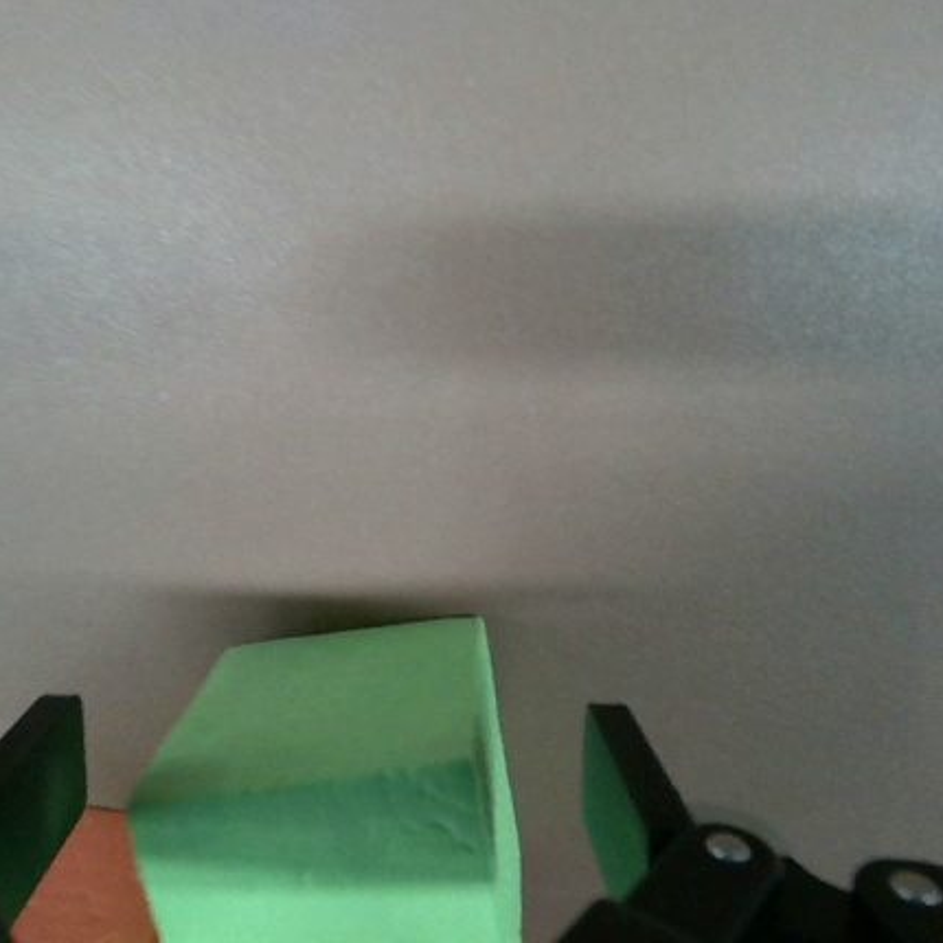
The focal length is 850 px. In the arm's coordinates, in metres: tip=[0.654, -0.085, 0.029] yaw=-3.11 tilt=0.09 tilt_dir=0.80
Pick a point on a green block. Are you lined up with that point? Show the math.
Green block: at (341, 790)
Where the gripper would land: (335, 747)
Offset right in the picture ≈ 0.004 m
Offset up in the picture ≈ 0.007 m (as if seen from straight overhead; perspective puts the point's pixel below the landing spot)
Picture right, in the arm's axes = (cos(yaw), sin(yaw)) = (cos(-3.11), sin(-3.11)) = (-1.000, -0.032)
Picture up, in the arm's axes = (-sin(yaw), cos(yaw)) = (0.032, -1.000)
Move = offset right × picture right + offset up × picture up = 0.004 × (-1.000, -0.032) + 0.007 × (0.032, -1.000) = (-0.004, -0.007) m
New position = tip + move = (0.654, -0.085) + (-0.004, -0.007) = (0.650, -0.092) m
Distance to move = √((-0.004)² + (-0.007)²) = 0.008 m
Lined up (within 0.02 m)? 0.008 < 0.02, so yes
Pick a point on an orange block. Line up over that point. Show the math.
Orange block: at (77, 889)
Where the gripper would land: (335, 747)
Offset right in the picture ≈ -0.058 m
Offset up in the picture ≈ -0.039 m
Picture right, in the arm's axes = (cos(yaw), sin(yaw)) = (cos(-3.11), sin(-3.11)) = (-1.000, -0.032)
Picture up, in the arm's axes = (-sin(yaw), cos(yaw)) = (0.032, -1.000)
Move = offset right × picture right + offset up × picture up = -0.058 × (-1.000, -0.032) + (-0.039) × (0.032, -1.000) = (0.057, 0.041) m
New position = tip + move = (0.654, -0.085) + (0.057, 0.041) = (0.711, -0.044) m
Distance to move = √(0.057² + 0.041²) = 0.070 m
Lined up before moving (within 0.02 m)? 0.070 ≥ 0.02, so no
